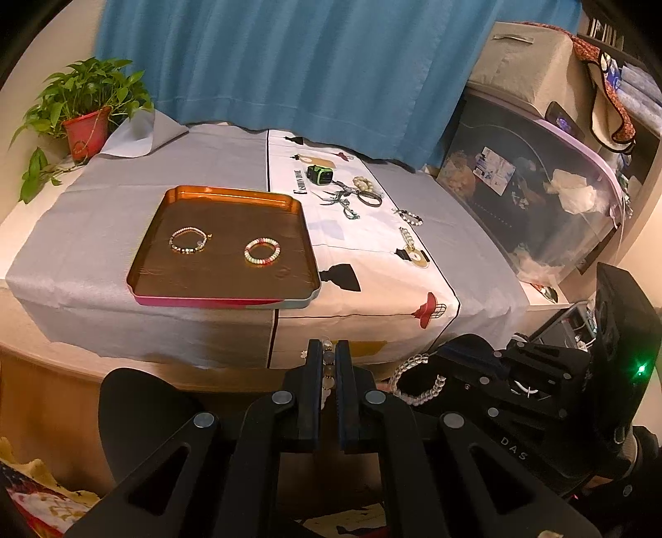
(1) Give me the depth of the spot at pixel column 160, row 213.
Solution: It's 33.8 centimeters away.
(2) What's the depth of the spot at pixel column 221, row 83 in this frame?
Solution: Looks like 56.1 centimeters.
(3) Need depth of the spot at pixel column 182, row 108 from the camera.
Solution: Close to 55.0 centimeters.
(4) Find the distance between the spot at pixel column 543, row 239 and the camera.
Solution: It's 50.6 centimeters away.
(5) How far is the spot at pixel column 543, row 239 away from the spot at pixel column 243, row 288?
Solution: Looks like 73.1 centimeters.
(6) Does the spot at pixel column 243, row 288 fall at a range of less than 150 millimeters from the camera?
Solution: No
